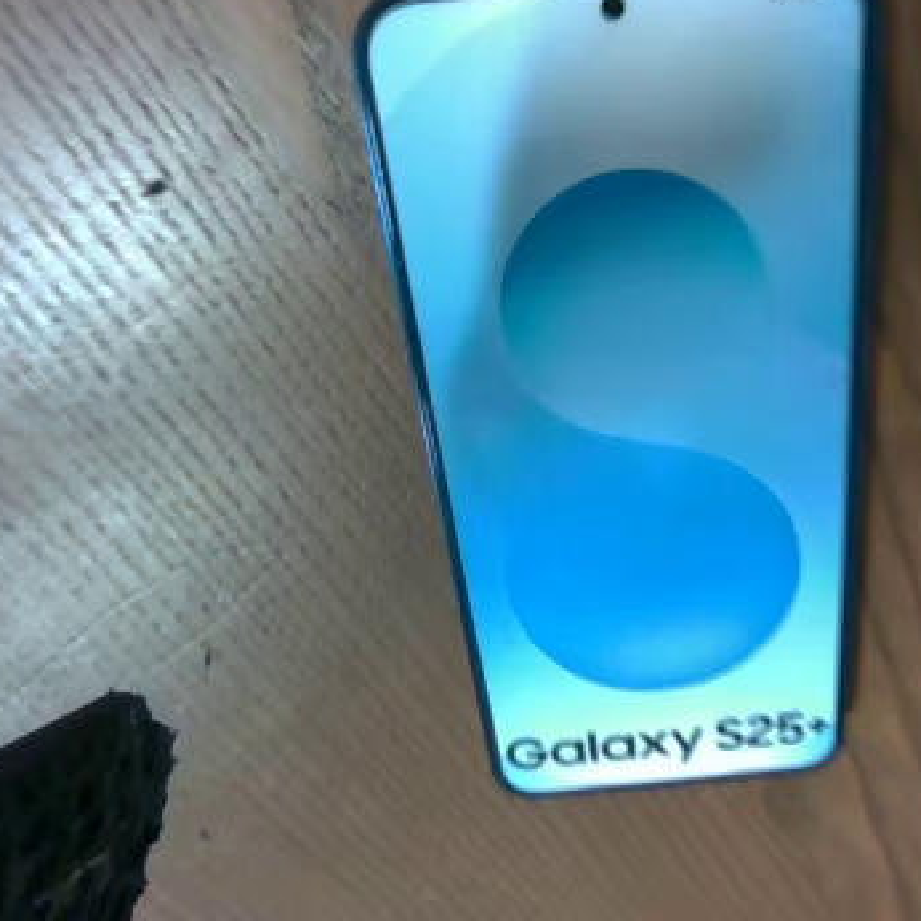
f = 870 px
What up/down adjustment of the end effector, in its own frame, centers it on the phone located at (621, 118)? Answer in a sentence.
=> Relative to where the jaws point in the wrist view, the phone is 5.9cm up.
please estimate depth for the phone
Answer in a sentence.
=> The image puts the phone at a depth of 13.0cm.
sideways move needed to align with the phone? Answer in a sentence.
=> The lateral shift required before the jaws line up with the phone is 0.6cm right.
